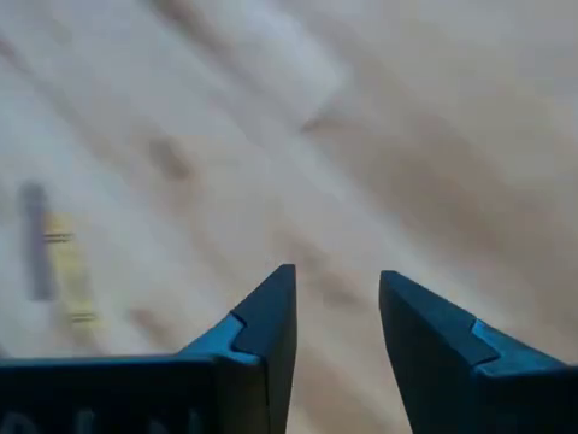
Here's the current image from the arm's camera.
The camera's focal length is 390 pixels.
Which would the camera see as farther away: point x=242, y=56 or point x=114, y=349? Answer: point x=114, y=349
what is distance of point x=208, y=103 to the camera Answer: approx. 234 mm
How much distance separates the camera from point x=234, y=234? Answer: approx. 241 mm
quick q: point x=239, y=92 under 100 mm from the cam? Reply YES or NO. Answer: NO
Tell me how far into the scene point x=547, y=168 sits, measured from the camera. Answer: approx. 174 mm
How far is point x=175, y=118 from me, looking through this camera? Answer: approx. 244 mm
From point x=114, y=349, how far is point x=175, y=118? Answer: approx. 176 mm
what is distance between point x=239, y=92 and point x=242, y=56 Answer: approx. 20 mm
